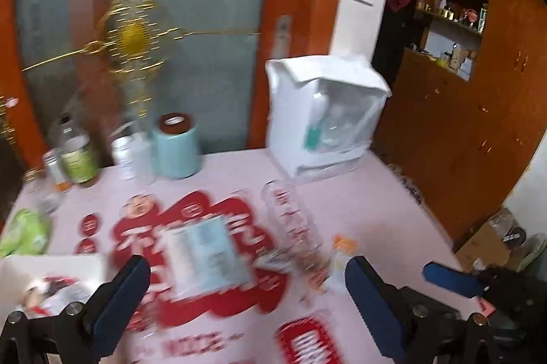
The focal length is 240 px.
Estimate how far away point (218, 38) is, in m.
0.486
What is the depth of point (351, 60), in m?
0.459
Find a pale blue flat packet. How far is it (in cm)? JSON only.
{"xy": [203, 259], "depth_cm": 40.6}
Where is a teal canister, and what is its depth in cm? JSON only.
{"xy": [175, 148], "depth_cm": 51.9}
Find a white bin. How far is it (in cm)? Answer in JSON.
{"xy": [48, 264], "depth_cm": 30.9}
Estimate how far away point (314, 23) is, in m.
0.470
